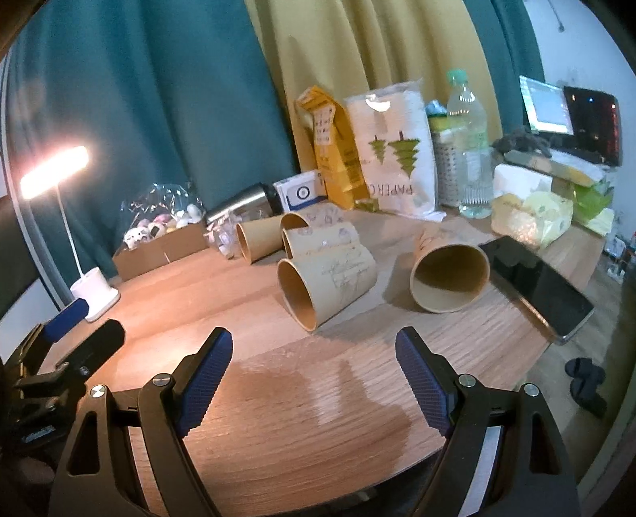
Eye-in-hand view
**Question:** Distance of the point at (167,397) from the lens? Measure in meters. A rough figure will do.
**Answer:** 0.06 m.

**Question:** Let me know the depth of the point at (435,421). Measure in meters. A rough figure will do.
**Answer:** 0.06 m.

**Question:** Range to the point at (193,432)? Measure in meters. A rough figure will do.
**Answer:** 0.15 m.

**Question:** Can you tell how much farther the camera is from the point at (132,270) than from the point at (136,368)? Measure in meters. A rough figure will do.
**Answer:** 0.25 m.

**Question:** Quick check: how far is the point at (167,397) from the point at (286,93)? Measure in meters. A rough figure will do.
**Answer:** 0.58 m.

